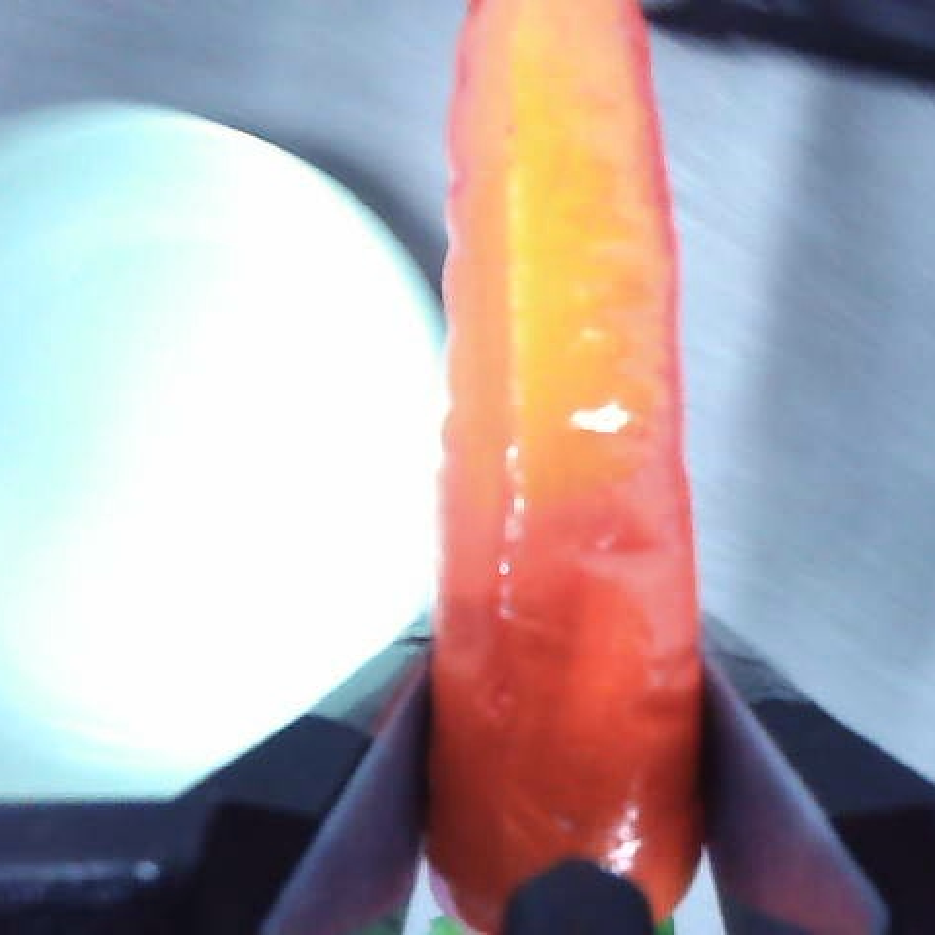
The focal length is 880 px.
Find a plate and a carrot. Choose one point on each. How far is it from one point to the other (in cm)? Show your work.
Plate: pixel (162, 448), depth ≈ 26.4 cm
Carrot: pixel (567, 507), depth ≈ 10.0 cm
Offset in the image plane ≈ 12.1 cm
Depth offset = 26.4 - 10.0 = 16.4 cm
Straight-line distance = √(offset in the image plane² + depth offset²) = √(12.1² + 16.4²) = 20.4 cm
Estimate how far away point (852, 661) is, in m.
0.236
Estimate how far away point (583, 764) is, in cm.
9.6
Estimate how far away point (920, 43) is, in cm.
23.6
